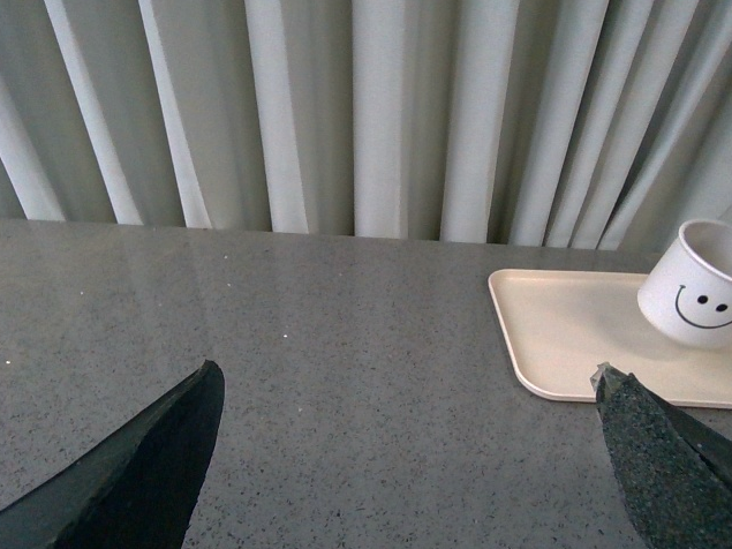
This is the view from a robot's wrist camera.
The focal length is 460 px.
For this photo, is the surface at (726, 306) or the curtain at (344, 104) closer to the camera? surface at (726, 306)
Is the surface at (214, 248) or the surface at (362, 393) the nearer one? surface at (362, 393)
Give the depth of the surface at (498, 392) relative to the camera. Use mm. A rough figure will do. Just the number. 423
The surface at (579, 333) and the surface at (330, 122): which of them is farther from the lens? surface at (330, 122)
